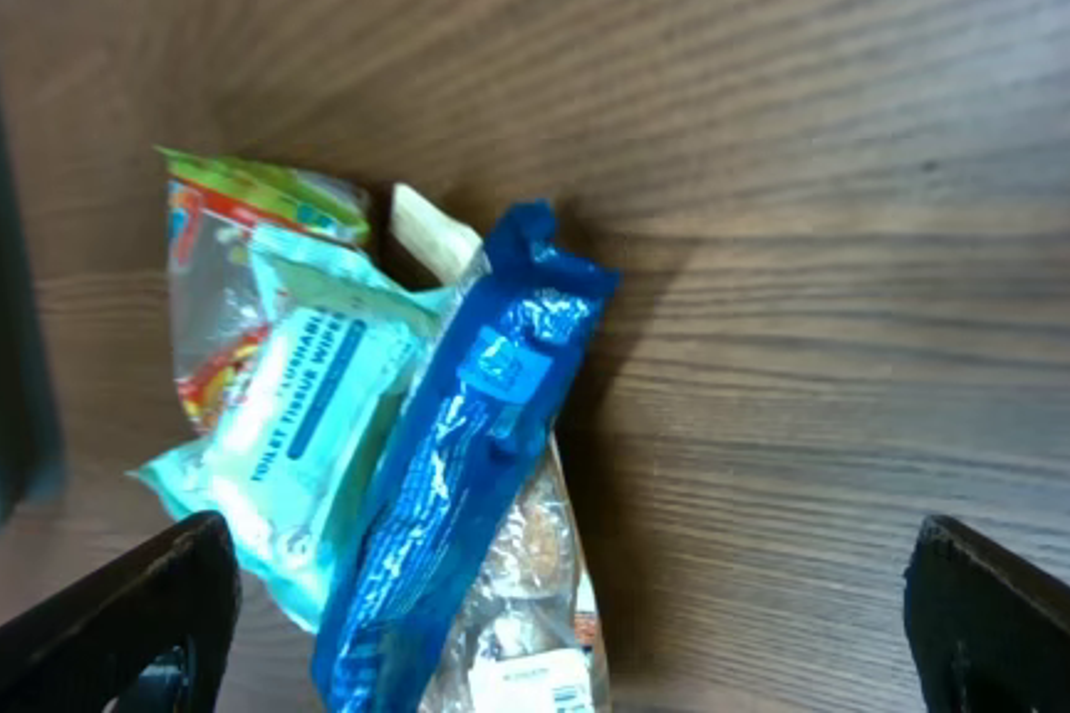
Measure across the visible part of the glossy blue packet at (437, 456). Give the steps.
True span: about 4.2 cm
Opposite edges: (393, 436), (516, 494)
Span in the image = sqrt((516 - 393)^2 + (494 - 436)^2) = 136 px
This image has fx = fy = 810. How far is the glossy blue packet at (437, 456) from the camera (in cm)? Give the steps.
Depth = focal length * true span / span in the image = 810 * 4.2 / 136 = 25.0 cm
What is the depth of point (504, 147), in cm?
29.0
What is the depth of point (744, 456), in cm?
25.7
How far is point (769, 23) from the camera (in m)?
0.23
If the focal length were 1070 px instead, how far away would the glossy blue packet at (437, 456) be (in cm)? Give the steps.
Depth = focal length * true span / span in the image = 1070 * 4.2 / 136 = 33.0 cm
